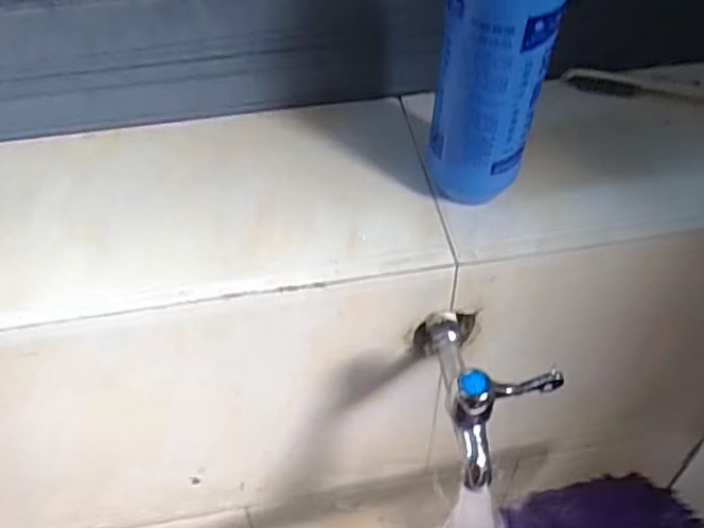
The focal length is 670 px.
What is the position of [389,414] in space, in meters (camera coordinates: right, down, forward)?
(0.032, 0.128, 0.570)

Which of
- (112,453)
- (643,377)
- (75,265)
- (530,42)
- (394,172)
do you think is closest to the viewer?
(530,42)

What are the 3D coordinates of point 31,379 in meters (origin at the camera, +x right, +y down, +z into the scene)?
(-0.211, 0.076, 0.439)

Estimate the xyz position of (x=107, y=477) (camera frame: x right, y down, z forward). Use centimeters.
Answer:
(-20.8, 18.2, 57.0)

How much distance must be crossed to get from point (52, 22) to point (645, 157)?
1.416 feet

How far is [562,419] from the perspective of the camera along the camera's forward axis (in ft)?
2.05

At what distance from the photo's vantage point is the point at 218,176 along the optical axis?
1.542ft

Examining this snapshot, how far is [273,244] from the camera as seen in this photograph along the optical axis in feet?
1.44

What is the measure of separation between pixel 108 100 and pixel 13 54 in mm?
67

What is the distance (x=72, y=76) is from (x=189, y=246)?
6.09 inches

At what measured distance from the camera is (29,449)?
0.52 meters

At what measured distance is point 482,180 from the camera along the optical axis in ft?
1.42

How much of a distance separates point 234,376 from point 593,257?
0.885 feet

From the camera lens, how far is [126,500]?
0.60m

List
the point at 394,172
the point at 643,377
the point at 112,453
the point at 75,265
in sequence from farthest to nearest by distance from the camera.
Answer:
the point at 643,377 > the point at 112,453 > the point at 394,172 > the point at 75,265

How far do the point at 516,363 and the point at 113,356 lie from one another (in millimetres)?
306

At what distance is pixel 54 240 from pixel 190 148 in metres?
0.11

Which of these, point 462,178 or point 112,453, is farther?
point 112,453

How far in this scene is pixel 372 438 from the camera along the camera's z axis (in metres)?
0.59

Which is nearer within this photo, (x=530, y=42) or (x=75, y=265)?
(x=530, y=42)

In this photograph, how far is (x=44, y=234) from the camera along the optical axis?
17.70 inches

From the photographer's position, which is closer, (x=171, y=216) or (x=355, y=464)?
(x=171, y=216)

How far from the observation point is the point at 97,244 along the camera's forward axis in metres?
0.44
